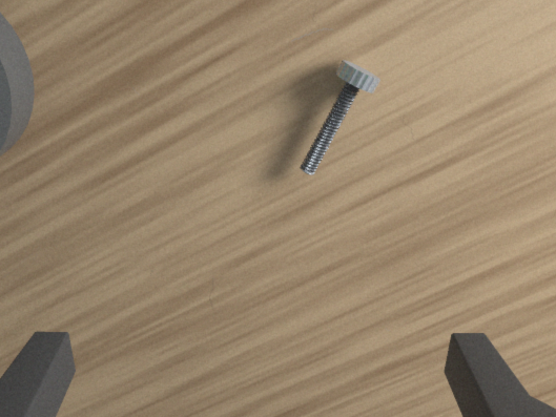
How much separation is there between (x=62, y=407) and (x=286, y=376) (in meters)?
0.104

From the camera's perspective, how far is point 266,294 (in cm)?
22.7

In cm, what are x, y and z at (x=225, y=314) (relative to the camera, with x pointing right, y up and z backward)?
(-2.2, -4.5, -23.1)

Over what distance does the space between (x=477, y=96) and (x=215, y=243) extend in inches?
4.40

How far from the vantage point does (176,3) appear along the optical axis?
0.581ft

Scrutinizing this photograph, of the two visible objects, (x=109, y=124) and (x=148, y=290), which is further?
(x=148, y=290)

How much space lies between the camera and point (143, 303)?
0.227 m

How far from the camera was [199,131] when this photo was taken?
196mm

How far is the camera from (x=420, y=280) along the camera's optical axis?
226mm

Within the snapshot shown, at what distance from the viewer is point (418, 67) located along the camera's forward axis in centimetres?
18.9

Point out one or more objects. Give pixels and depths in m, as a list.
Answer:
- bolt (338,110): 0.185 m

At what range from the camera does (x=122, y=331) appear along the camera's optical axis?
0.233 metres

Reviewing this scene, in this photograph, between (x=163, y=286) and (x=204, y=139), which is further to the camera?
(x=163, y=286)

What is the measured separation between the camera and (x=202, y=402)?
9.91 inches

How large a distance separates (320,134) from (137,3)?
0.246 feet

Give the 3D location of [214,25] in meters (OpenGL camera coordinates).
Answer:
(-0.021, 0.061, -0.181)
